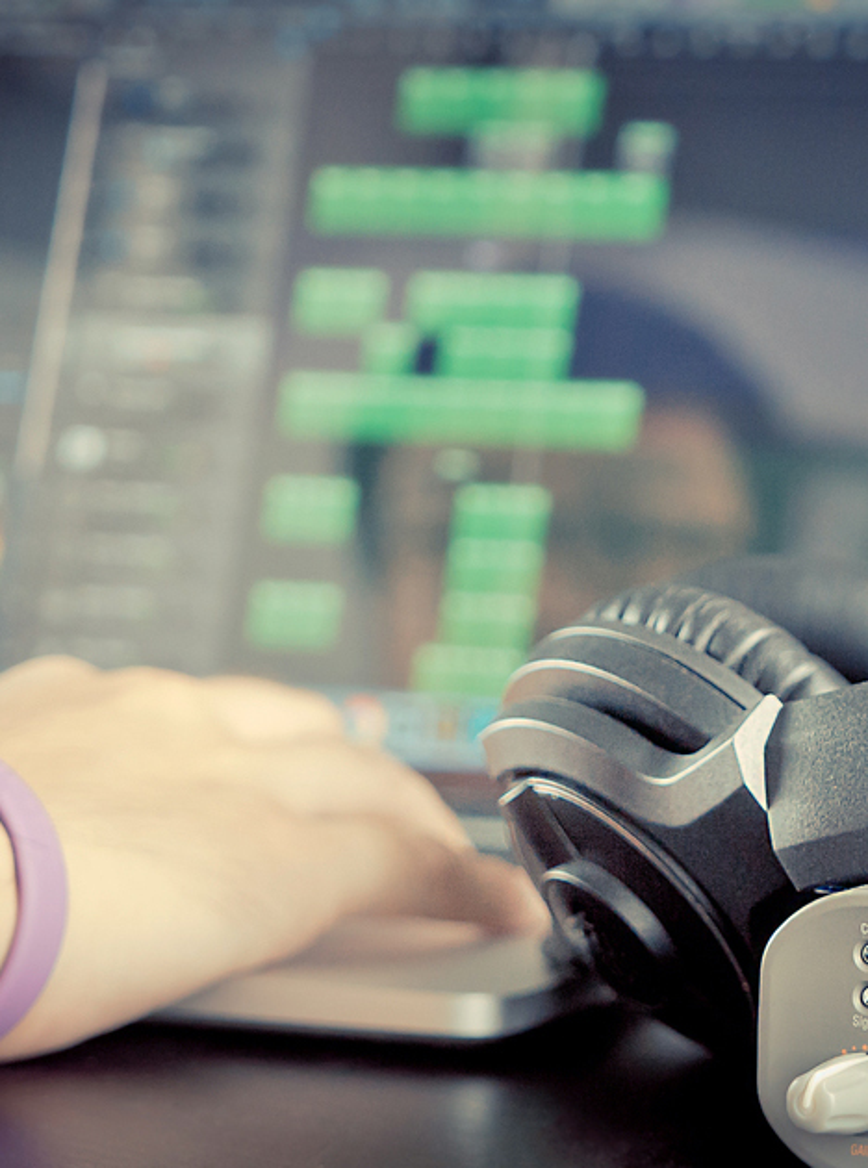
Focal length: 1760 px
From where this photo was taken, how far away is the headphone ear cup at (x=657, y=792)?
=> Around 34.8 cm
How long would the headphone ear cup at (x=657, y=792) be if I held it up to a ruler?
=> Around 8.9 cm
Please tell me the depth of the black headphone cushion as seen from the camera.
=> Around 36.5 cm
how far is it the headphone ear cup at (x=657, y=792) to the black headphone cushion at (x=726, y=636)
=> Around 3.8 cm
